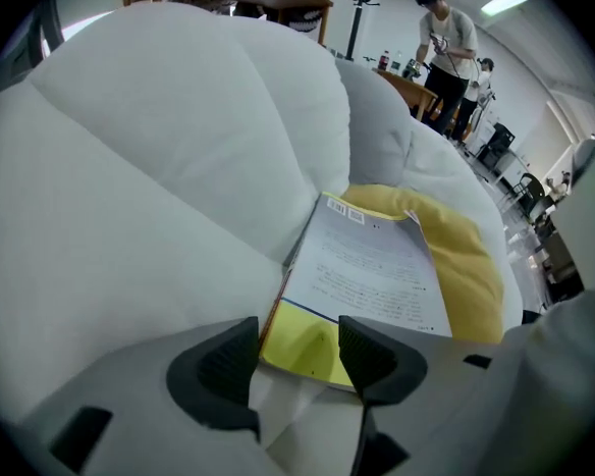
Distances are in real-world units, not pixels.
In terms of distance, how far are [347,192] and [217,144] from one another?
0.24m

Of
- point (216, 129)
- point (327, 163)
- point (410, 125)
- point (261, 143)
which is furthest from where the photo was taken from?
point (410, 125)

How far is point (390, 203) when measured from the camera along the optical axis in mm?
261

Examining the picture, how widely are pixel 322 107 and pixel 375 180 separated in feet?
0.57

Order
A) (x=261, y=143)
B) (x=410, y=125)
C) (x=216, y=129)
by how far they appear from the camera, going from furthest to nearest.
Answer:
(x=410, y=125)
(x=261, y=143)
(x=216, y=129)

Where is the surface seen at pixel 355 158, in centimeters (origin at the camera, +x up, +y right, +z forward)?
(15.7, 11.2, 27.5)

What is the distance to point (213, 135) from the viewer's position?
9.2 centimetres

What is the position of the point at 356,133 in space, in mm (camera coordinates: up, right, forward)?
(203, 112, 256)

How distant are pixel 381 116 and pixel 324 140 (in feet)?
0.53

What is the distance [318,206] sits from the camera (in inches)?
8.60

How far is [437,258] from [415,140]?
30.2 centimetres

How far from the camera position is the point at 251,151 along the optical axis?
4.83 inches

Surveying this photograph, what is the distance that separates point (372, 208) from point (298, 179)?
5.97 inches

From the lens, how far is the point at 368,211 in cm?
25.0

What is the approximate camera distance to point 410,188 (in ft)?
0.97

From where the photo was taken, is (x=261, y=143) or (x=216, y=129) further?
(x=261, y=143)

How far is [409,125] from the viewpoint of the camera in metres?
0.28

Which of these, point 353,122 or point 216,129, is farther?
point 353,122

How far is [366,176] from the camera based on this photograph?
11.31 inches

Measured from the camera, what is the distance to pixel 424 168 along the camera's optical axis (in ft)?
0.95

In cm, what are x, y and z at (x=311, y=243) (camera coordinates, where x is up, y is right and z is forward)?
(-0.6, 1.5, 16.8)

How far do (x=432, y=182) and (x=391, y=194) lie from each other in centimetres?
12.4
